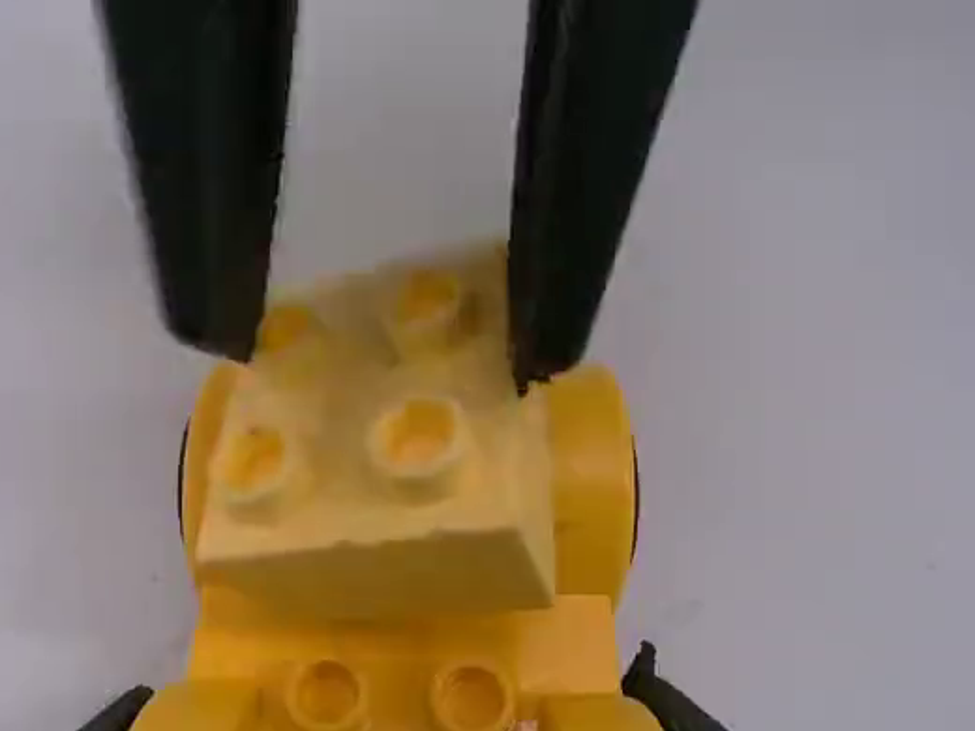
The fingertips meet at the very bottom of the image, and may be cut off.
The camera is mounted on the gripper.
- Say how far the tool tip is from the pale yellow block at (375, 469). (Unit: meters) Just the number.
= 0.044
